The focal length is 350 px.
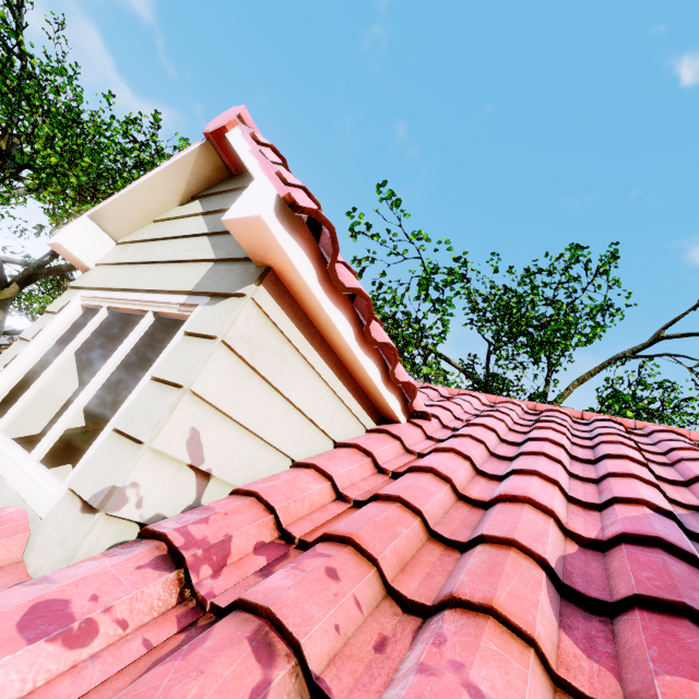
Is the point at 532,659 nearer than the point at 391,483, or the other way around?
the point at 532,659

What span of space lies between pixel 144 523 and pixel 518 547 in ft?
4.80

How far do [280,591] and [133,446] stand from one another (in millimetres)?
775

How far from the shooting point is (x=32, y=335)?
96.5 inches

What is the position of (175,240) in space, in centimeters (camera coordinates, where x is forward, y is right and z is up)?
(245, -122, 76)

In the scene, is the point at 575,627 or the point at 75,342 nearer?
the point at 575,627

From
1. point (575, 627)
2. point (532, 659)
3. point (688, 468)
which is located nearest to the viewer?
point (532, 659)

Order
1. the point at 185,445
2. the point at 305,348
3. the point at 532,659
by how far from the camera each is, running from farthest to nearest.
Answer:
the point at 305,348 → the point at 185,445 → the point at 532,659

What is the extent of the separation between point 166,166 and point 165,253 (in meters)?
0.83

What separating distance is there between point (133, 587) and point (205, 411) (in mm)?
646

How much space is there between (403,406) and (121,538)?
6.84 feet

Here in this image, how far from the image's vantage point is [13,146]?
81.5 ft

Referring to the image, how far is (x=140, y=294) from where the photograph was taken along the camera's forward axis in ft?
7.07

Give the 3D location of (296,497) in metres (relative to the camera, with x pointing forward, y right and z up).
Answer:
(1.63, -0.25, -0.69)

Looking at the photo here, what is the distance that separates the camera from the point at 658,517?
1718 millimetres

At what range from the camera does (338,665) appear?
3.03ft

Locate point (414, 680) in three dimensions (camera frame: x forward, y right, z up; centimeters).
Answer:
(84, 16, -79)

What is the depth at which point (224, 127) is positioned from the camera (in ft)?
8.11

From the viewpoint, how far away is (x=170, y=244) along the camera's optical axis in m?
2.44

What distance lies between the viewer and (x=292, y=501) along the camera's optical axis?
5.25ft

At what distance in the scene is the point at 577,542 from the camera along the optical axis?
5.33 ft

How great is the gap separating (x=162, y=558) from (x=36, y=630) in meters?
0.34

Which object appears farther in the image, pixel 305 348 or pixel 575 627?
pixel 305 348
